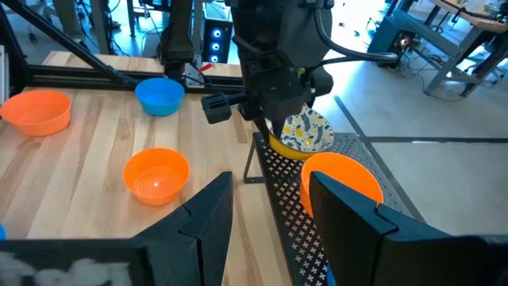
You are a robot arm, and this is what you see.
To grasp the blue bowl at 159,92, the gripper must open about 113 millimeters.
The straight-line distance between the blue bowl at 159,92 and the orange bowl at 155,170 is 259 millimeters.
